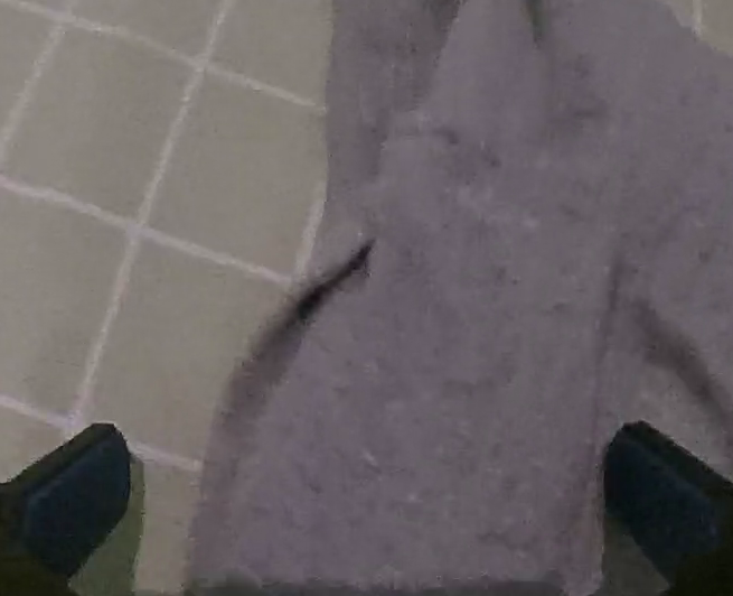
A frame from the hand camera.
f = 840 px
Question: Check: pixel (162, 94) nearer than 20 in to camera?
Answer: yes

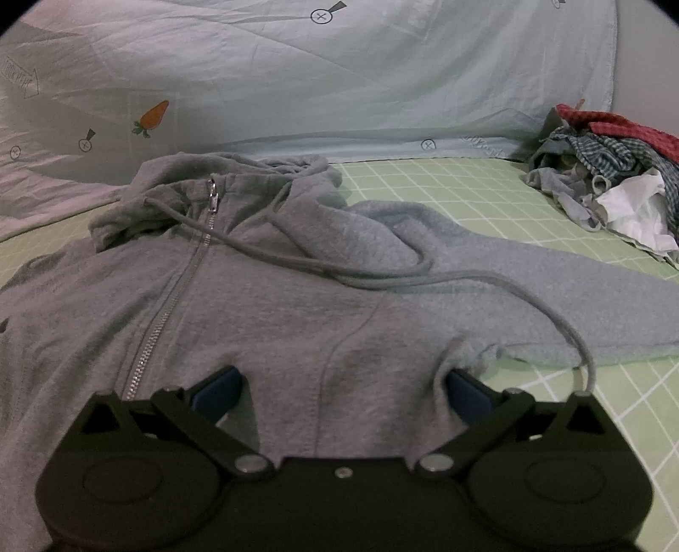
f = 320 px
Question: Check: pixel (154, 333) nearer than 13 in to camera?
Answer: yes

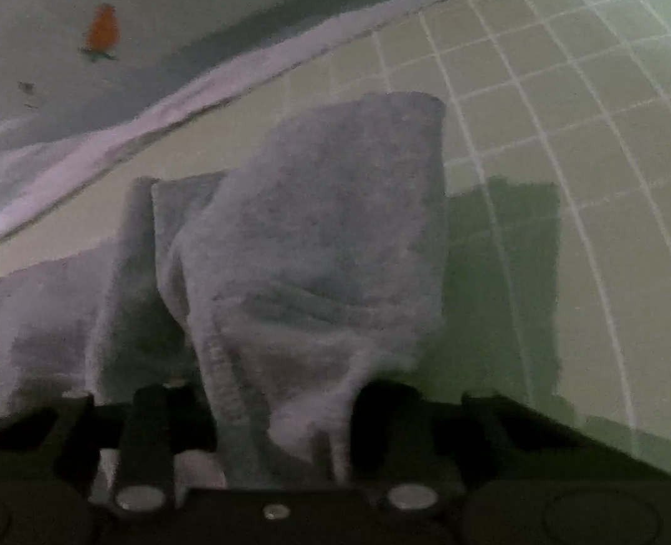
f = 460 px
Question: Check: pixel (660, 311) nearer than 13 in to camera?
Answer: yes

